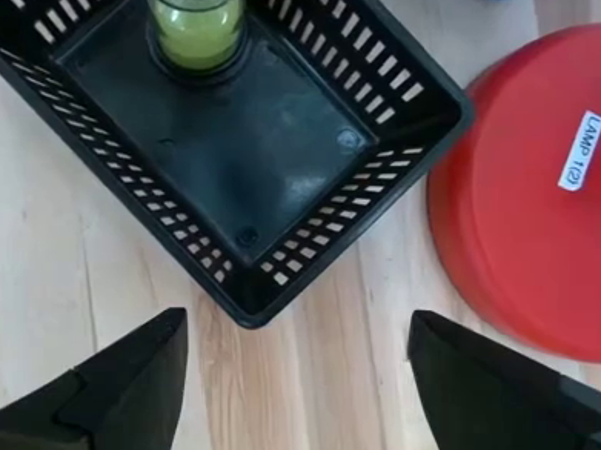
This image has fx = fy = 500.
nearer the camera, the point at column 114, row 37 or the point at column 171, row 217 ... the point at column 171, row 217
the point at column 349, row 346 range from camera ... 0.228 m
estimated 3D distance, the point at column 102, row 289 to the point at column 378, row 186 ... 0.126 m
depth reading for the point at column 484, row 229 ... 0.211 m
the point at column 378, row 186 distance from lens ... 0.190 m
